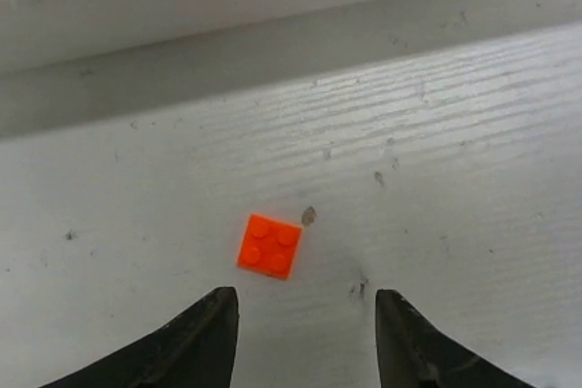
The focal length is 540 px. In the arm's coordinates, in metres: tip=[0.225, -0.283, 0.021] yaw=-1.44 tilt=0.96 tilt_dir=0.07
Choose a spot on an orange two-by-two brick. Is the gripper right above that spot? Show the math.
Orange two-by-two brick: pixel (270, 241)
Spot straight below the gripper: (311, 298)
Offset right in the image: about -0.012 m
Offset up in the image: about 0.017 m
Image right, in the arm's axes = (cos(yaw), sin(yaw)) = (cos(-1.44), sin(-1.44)) = (0.130, -0.991)
Image up, in the arm's axes = (-sin(yaw), cos(yaw)) = (0.991, 0.130)
Move = offset right * image right + offset up * image up = -0.012 * (0.130, -0.991) + 0.017 * (0.991, 0.130) = (0.015, 0.014) m
New position = tip + move = (0.225, -0.283) + (0.015, 0.014) = (0.240, -0.269) m
Distance to move = sqrt(0.015^2 + 0.014^2) = 0.021 m
Lined up (within 0.02 m)? 0.021 >= 0.02, so no
